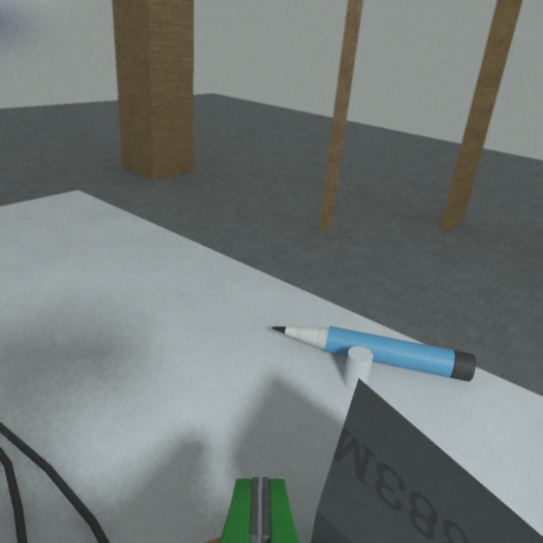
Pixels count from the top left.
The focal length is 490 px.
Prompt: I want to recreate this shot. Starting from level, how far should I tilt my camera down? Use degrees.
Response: 27°

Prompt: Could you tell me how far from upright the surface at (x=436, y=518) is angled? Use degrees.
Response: 58°

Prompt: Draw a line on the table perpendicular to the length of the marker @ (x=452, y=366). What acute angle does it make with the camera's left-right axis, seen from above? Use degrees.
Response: 78°

